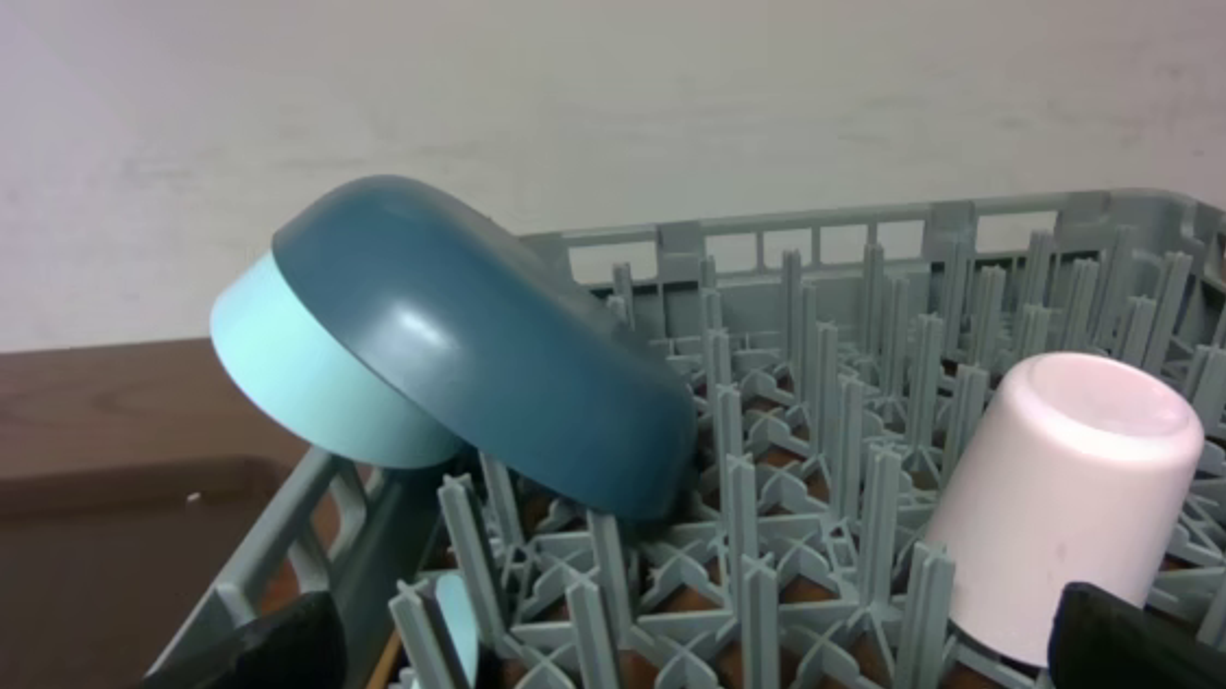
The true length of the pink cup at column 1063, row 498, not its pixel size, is 0.104 m.
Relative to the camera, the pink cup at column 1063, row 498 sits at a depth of 0.206 m.
